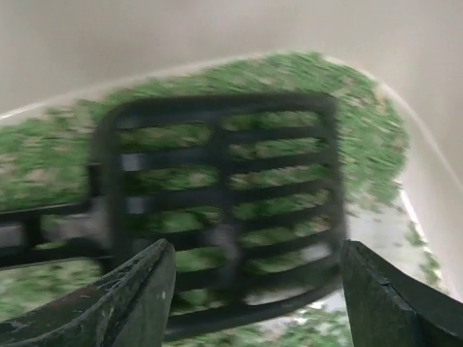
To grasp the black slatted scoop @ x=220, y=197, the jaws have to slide left.
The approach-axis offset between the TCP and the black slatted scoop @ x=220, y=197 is 1 inch.
